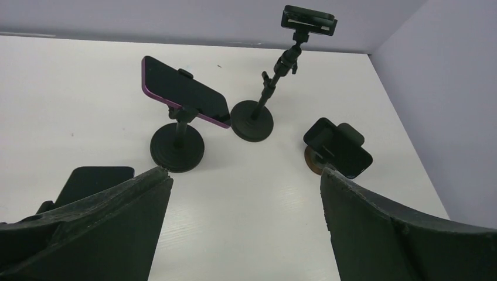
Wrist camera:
- From the camera's view, to reach the black base plate at x=252, y=130, which way must the low stand at x=176, y=143 travel horizontally? Answer in JSON.
- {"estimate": "right"}
- Considering the location of the low stand at x=176, y=143, what displacement along the camera's left/right, up/down and forward/back would the dark phone at x=337, y=148 need to reach it? Measure in cm. No need to be exact. Count right and down and forward as positive. Answer in JSON.
- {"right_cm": -34, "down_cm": -1, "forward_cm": -5}
- Does the dark phone measure narrower than 3 centimetres? Answer in JSON.
- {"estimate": false}
